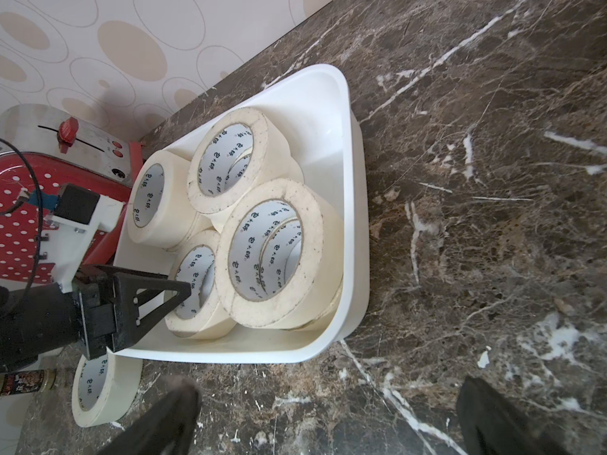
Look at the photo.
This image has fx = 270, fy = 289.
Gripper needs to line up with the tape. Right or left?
Left
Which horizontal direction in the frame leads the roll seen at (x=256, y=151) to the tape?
Left
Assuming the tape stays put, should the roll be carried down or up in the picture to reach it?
Down
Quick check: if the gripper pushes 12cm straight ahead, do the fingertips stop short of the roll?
Yes
